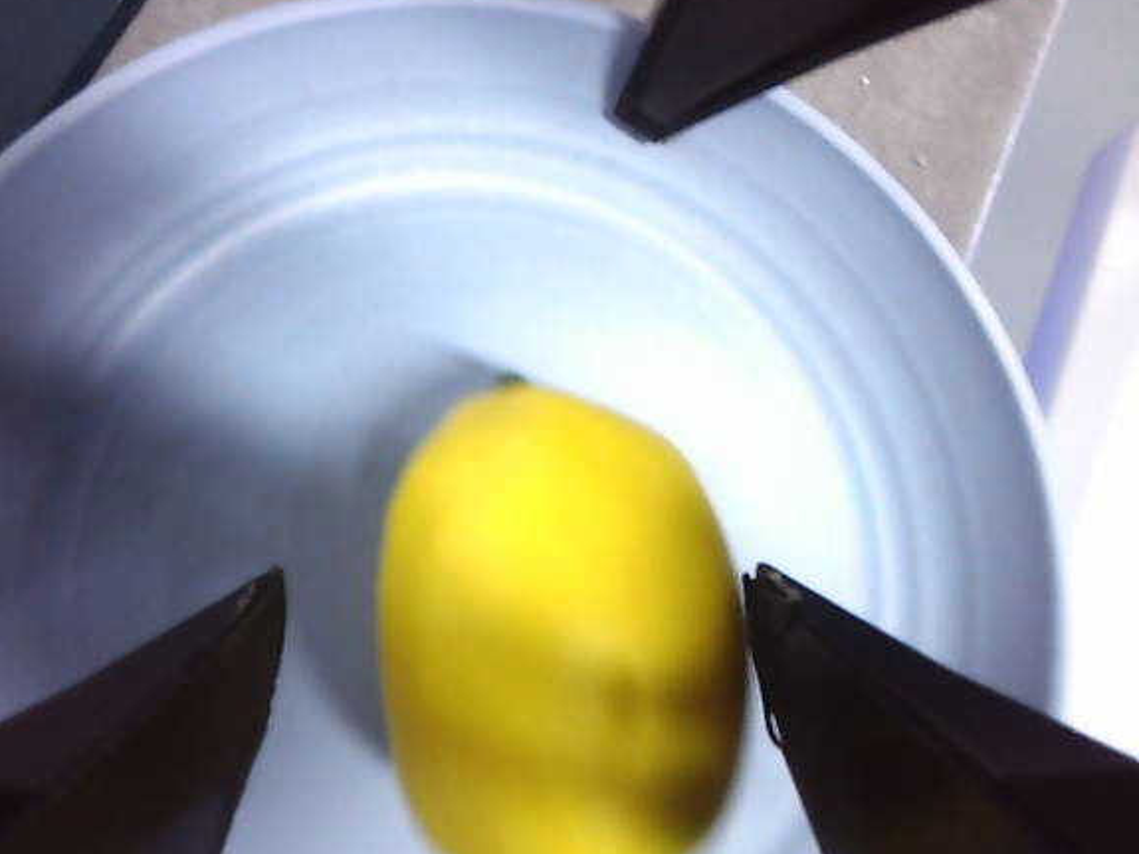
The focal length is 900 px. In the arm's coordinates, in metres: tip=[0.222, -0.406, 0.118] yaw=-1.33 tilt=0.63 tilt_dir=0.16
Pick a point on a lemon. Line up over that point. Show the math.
Lemon: at (559, 631)
Where the gripper would land: (519, 597)
Offset right in the picture ~ 0.005 m
Offset up in the picture ~ -0.005 m
Picture right, in the arm's axes = (cos(yaw), sin(yaw)) = (cos(-1.33), sin(-1.33)) = (0.238, -0.971)
Picture up, in the arm's axes = (-sin(yaw), cos(yaw)) = (0.971, 0.238)
Move = offset right * picture right + offset up * picture up = 0.005 * (0.238, -0.971) + (-0.005) * (0.971, 0.238) = (-0.004, -0.006) m
Goal = tip + move = (0.222, -0.406) + (-0.004, -0.006) = (0.218, -0.412) m
Distance to move = sqrt((-0.004)**2 + (-0.006)**2) = 0.007 m
Already lined up (within 0.02 m)? 0.007 < 0.02, so yes
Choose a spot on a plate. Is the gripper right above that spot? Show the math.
Plate: at (173, 345)
Where the gripper would land: (519, 597)
Offset right in the picture ~ -0.071 m
Offset up in the picture ~ 0.056 m
Picture right, in the arm's axes = (cos(yaw), sin(yaw)) = (cos(-1.33), sin(-1.33)) = (0.238, -0.971)
Picture up, in the arm's axes = (-sin(yaw), cos(yaw)) = (0.971, 0.238)
Move = offset right * picture right + offset up * picture up = -0.071 * (0.238, -0.971) + 0.056 * (0.971, 0.238) = (0.037, 0.082) m
Goal = tip + move = (0.222, -0.406) + (0.037, 0.082) = (0.259, -0.324) m
Distance to move = sqrt(0.037**2 + 0.082**2) = 0.090 m
Lined up (within 0.02 m)? 0.090 >= 0.02, so no
